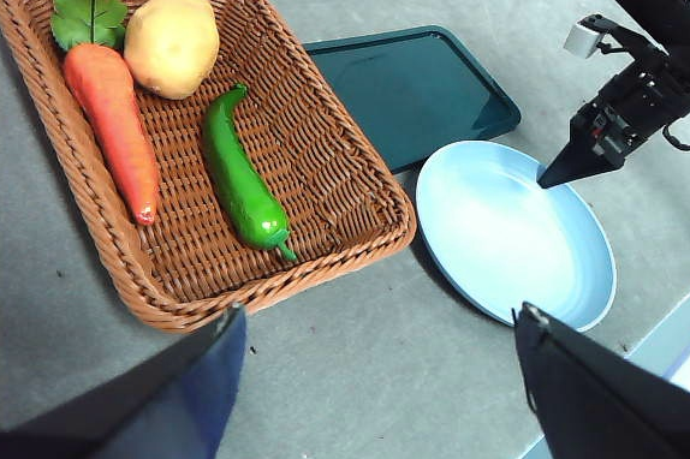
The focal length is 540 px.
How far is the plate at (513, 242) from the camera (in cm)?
45.4
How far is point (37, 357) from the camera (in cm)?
29.8
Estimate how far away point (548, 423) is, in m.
0.113
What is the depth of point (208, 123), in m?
0.397
